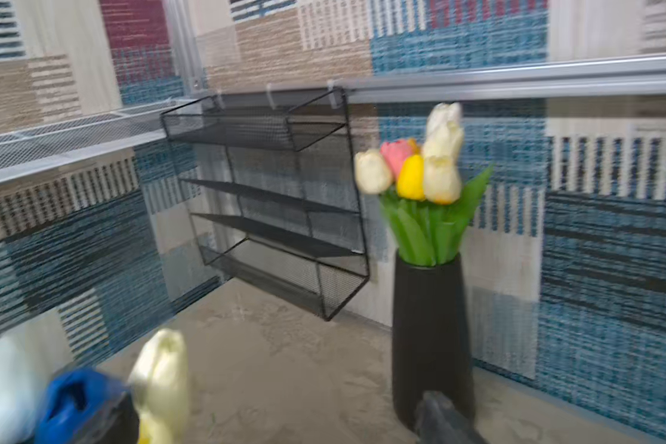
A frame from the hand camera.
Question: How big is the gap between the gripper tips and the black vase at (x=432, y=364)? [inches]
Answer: 16.7 in

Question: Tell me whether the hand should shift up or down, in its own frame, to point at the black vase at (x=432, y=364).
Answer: down

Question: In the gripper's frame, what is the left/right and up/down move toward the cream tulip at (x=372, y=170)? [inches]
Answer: right 4.0 in; down 3.2 in

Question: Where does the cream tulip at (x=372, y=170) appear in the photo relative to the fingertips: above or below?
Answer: above

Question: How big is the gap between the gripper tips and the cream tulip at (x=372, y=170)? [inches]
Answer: 13.4 in

